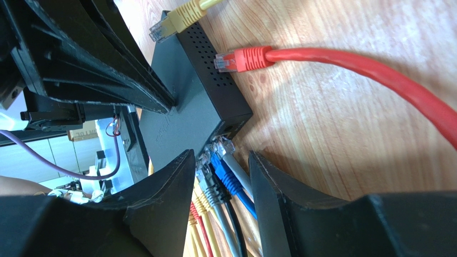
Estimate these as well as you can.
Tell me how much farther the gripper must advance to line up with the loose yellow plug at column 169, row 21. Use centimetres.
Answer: ~6.3cm
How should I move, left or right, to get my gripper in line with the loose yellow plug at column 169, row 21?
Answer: Left
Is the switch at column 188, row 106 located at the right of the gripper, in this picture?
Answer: No
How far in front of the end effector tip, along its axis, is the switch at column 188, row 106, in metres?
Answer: ~0.034m
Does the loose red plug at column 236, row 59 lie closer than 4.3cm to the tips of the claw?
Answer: No
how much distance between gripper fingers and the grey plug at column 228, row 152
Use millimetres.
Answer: ~6mm
